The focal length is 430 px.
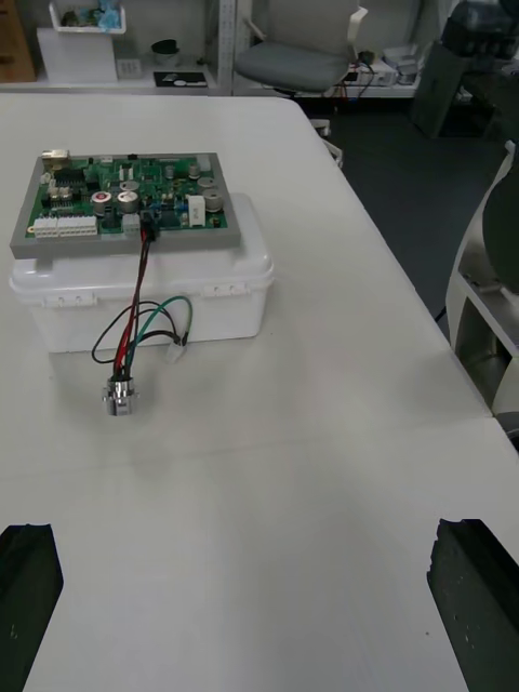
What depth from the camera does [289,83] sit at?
196.6 centimetres

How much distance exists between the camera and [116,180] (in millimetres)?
430

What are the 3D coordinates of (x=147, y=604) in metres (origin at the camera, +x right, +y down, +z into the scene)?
(-0.080, 0.193, 0.311)

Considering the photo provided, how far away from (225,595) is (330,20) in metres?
2.454

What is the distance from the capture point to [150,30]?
8.487 feet

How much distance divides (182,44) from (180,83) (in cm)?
37.3

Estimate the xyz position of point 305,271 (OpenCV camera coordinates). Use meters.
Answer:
(0.069, -0.102, 0.595)

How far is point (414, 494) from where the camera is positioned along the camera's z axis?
0.386 metres

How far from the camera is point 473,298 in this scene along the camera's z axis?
43.5 centimetres

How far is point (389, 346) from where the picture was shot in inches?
20.11

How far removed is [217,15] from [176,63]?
43.8 cm

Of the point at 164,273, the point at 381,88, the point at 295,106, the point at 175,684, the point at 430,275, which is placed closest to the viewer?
the point at 175,684

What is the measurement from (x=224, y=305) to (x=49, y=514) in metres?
0.244

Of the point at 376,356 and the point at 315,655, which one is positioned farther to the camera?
the point at 376,356

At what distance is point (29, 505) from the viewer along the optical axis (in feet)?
1.156

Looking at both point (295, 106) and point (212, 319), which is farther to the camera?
point (295, 106)

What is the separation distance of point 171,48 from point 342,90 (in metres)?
1.116

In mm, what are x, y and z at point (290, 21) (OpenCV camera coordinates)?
(170, -1603, 2075)

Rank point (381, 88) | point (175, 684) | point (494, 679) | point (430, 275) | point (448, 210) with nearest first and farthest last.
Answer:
point (494, 679) → point (175, 684) → point (430, 275) → point (448, 210) → point (381, 88)

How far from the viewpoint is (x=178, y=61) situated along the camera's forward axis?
2743 mm

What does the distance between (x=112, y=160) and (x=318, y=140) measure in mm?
603

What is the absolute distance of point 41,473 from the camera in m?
0.372
